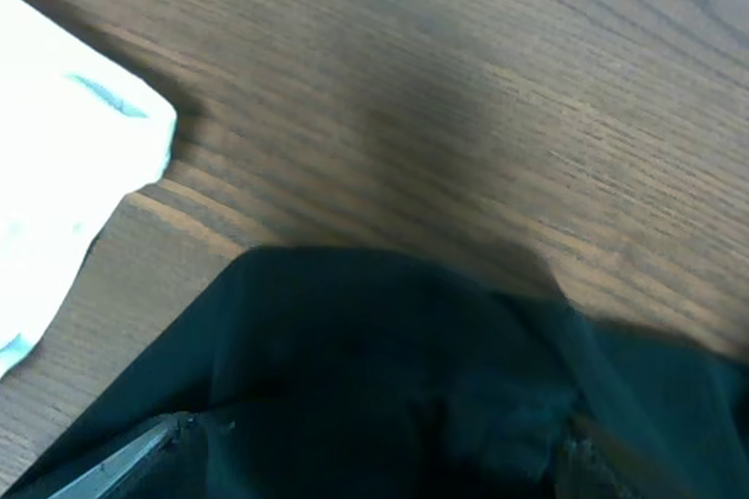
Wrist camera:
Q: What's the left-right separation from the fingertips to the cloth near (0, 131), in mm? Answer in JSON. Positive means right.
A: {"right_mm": -133}
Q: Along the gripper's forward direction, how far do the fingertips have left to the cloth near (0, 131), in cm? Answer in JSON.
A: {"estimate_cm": 12.2}
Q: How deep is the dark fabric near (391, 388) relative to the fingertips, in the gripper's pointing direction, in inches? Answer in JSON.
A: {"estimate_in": 4.0}
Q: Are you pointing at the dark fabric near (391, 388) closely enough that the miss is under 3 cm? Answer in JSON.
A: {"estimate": false}
